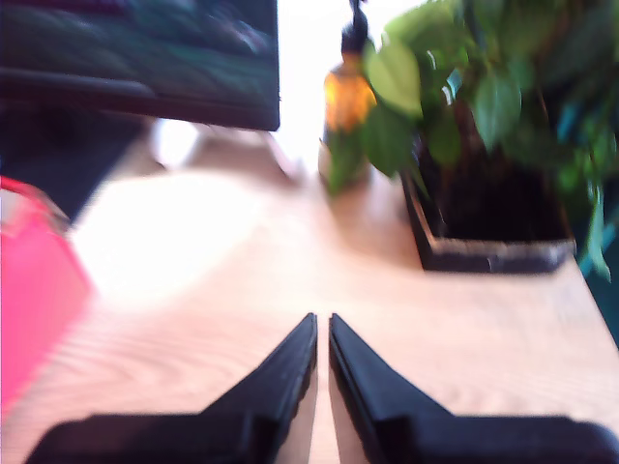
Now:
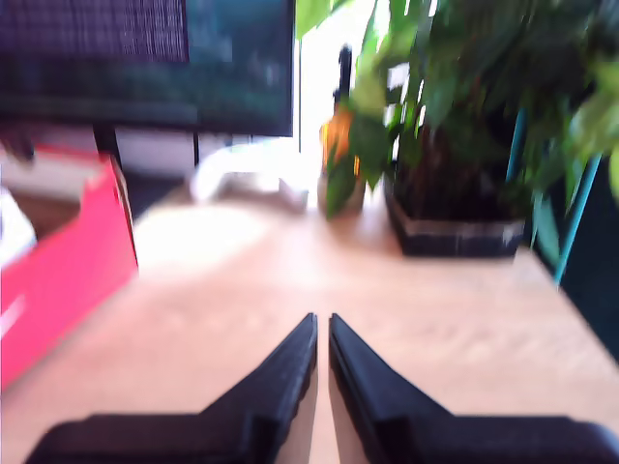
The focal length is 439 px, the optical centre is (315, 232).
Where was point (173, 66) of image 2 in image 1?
[113, 23]
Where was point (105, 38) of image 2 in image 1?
out of view
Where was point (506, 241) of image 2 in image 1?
[551, 262]
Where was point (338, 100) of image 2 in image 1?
[347, 50]
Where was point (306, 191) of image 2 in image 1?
[303, 162]
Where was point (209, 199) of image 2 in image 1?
[181, 165]
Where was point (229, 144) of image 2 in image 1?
hidden
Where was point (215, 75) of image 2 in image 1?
[175, 40]
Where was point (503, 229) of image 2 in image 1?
[549, 252]
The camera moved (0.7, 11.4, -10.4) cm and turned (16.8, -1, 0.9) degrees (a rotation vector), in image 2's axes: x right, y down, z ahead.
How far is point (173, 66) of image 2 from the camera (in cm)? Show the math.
Same point in image 1: (113, 23)
Lens distortion: small
Corrected for the turn = (113, 23) rotated by (-16.8, 1, -0.9) degrees = (137, 169)
Shift in y = 169 - 66 = 103 px
Pixels from centre = 169 - 232 = -63 px
Depth = (focal length · move down - pixels from centre · move ahead) / shift = (439 · 11.4 - (-63) · (-10.4)) / 103 = (5004.6 - 655.2) / 103 = 4349.4 / 103 = 42.2 cm
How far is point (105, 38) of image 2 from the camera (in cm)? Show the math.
Same point in image 1: out of view, so can't triangulate
Depth ≈ 42.5 cm
